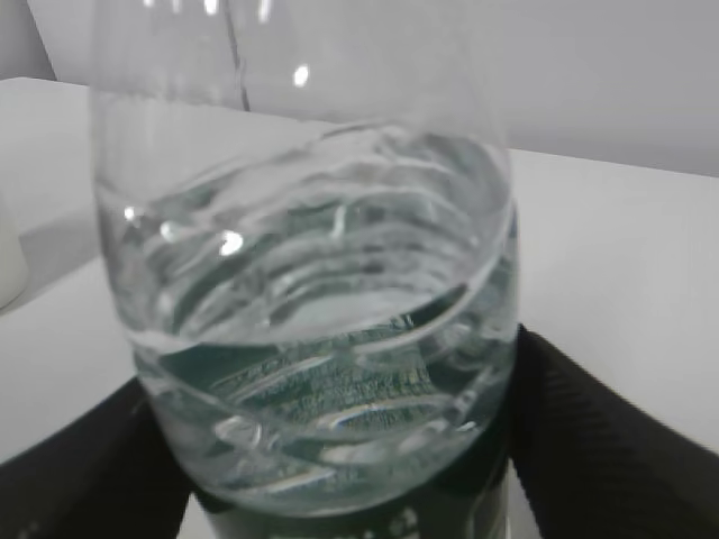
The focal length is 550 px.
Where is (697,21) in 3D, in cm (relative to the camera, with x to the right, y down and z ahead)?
(17.0, -11.5, 28.1)

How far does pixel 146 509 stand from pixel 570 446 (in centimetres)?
6.8

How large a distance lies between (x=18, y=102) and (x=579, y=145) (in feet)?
1.95

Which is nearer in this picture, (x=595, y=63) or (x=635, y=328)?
(x=635, y=328)

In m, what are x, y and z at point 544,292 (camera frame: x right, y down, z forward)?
(0.075, 0.018, 0.228)

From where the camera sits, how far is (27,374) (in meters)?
0.23

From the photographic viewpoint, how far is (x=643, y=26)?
0.973ft

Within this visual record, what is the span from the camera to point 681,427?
0.17m

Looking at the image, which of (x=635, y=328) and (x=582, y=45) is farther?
(x=582, y=45)

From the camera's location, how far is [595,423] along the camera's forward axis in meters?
0.08

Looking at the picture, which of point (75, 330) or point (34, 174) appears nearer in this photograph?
point (75, 330)

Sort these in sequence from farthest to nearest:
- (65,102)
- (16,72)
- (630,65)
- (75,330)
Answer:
(16,72), (65,102), (630,65), (75,330)

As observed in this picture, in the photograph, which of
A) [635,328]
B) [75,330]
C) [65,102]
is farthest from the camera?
[65,102]

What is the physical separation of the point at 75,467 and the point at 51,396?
168mm

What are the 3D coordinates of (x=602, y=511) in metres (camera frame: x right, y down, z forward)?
(0.033, 0.036, 0.077)

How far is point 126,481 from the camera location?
80 millimetres

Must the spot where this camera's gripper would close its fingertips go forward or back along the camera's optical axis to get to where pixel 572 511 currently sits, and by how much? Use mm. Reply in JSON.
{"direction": "back", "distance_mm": 33}

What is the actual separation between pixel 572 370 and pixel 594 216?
193 mm

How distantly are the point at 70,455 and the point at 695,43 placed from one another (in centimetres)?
32.7

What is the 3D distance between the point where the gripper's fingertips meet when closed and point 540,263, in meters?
0.15

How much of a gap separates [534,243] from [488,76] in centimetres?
15.2

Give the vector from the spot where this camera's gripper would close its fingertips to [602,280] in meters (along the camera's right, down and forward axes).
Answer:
(0.101, -0.013, 0.108)

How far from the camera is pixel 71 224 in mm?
343

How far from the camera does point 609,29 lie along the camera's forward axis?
30.7 centimetres

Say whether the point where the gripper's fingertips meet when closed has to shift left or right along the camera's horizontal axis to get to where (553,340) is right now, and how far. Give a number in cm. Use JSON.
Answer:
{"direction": "right", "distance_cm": 7.2}

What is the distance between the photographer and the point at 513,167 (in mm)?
326

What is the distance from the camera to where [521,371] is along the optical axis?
0.11 meters
